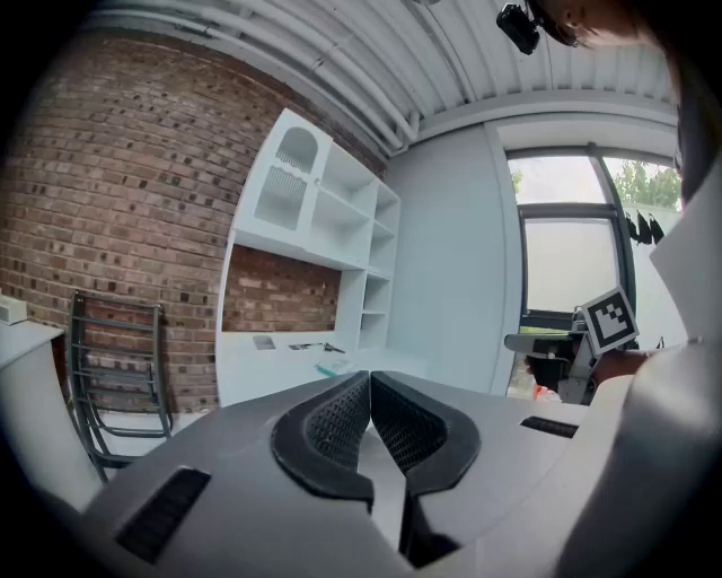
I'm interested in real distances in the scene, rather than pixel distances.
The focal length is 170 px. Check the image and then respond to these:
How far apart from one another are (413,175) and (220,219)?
5.095 feet

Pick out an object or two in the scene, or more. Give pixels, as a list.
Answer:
- window (564, 261)

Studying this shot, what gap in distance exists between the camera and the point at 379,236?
1.284 metres

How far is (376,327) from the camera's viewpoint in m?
1.246

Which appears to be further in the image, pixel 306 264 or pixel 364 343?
pixel 364 343

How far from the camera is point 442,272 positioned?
112.5 cm

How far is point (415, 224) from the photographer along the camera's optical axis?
1.316 metres

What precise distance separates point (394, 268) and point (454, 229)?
1.713 feet

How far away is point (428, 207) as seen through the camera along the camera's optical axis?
4.156ft

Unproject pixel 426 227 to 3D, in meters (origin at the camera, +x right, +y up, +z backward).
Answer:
(0.470, 0.479, -1.250)

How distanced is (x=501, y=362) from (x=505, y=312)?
0.308 metres

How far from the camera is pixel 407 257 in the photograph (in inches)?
51.33

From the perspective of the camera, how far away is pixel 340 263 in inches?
37.14

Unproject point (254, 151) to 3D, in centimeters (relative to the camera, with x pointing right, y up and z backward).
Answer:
(-65.6, 80.4, -73.4)

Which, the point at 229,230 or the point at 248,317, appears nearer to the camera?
the point at 229,230

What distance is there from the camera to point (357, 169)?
0.980 metres

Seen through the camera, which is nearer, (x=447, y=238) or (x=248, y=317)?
(x=248, y=317)

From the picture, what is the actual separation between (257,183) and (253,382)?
726 millimetres
